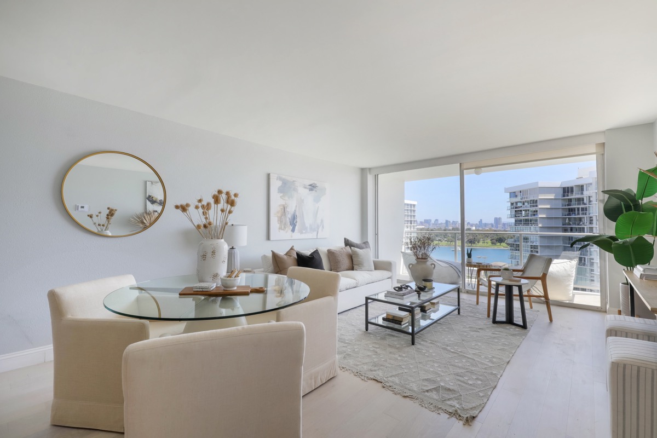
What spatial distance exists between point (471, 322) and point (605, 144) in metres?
2.82

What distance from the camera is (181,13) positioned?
1670 mm

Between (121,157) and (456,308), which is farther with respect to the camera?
(456,308)

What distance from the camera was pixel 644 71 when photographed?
2285 millimetres

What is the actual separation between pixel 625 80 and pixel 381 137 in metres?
2.32

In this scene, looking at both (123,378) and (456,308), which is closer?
(123,378)

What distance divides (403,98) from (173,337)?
2.68 metres

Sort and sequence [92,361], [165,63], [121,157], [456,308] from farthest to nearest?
1. [456,308]
2. [121,157]
3. [165,63]
4. [92,361]

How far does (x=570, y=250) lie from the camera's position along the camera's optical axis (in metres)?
4.34

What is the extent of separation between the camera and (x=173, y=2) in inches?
62.3

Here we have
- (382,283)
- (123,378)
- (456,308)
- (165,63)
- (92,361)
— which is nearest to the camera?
(123,378)

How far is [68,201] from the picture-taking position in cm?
271

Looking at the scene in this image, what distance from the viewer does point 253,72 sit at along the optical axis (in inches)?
91.0

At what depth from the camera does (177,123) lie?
136 inches

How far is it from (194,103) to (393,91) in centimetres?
190

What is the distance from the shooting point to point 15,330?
2469 millimetres

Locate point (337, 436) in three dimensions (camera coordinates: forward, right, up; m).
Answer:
(1.66, 0.05, -1.22)

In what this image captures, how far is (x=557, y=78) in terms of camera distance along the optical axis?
2.39m

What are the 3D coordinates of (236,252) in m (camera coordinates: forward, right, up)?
(3.15, -0.98, -0.36)

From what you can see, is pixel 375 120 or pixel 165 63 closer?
pixel 165 63

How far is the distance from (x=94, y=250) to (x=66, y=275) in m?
0.29

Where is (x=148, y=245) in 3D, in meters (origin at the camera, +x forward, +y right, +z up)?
(3.20, -1.95, -0.28)

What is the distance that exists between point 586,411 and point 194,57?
349 centimetres
